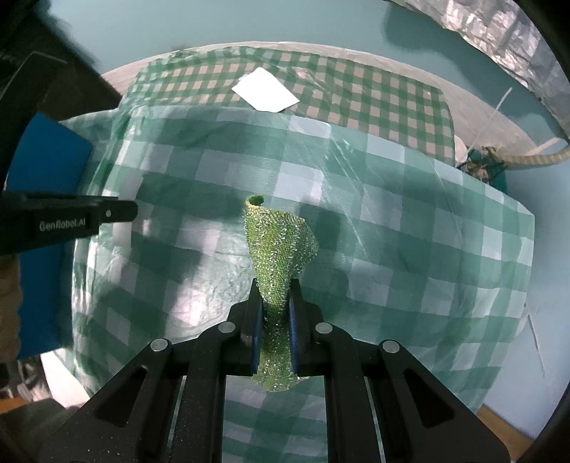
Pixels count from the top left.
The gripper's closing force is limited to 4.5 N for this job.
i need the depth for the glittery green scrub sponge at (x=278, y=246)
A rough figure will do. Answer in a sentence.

The glittery green scrub sponge at (x=278, y=246) sits 11 cm from the camera.

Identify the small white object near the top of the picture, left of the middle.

A small white piece, like paper or card

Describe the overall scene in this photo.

A dark gripper reaches over a surface covered with a shiny green and white checkered cloth, with a sparkly green item between its fingers. A small white piece lies near the top, and part of another dark gripper or arm shows at the left next to something blue. A crinkled silvery material is visible in the top right corner.

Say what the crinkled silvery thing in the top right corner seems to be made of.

Foil or shiny plastic

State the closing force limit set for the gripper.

The gripper's closing force is limited to 4.5 N.

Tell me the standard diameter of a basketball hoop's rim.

A standard basketball rim is 18 inches, or about 46 cm, in diameter.

